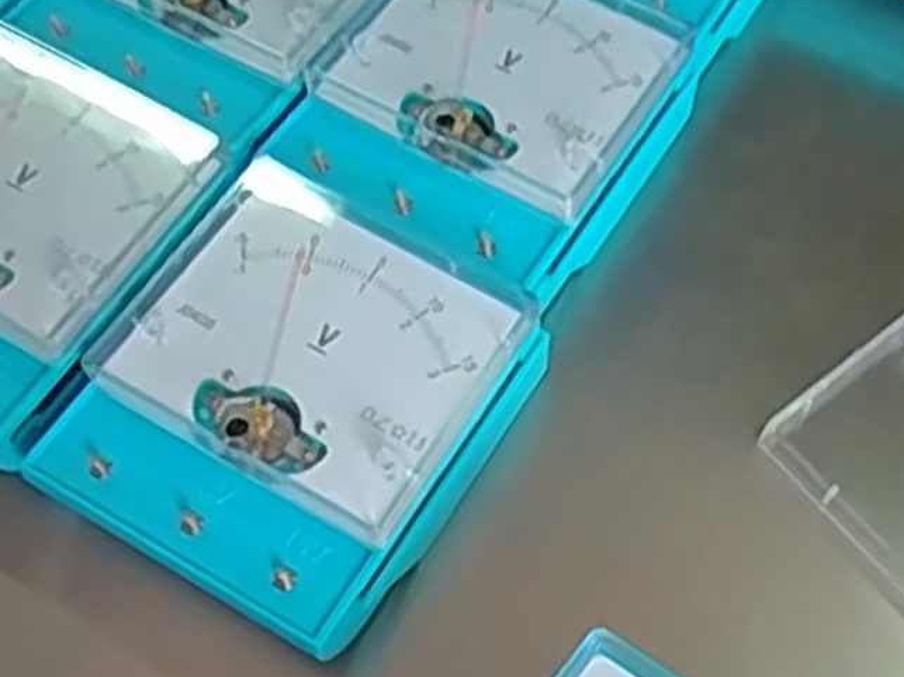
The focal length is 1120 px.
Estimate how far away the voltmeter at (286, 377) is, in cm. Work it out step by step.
Opposite edges: (400, 232), (188, 583)
True size ≈ 11.9 cm
Apparent size = sqrt((400 - 188)^2 + (583 - 232)^2) = 410 px
Distance = focal length * true size / apparent size = 1120 * 11.9 / 410 = 32.5 cm
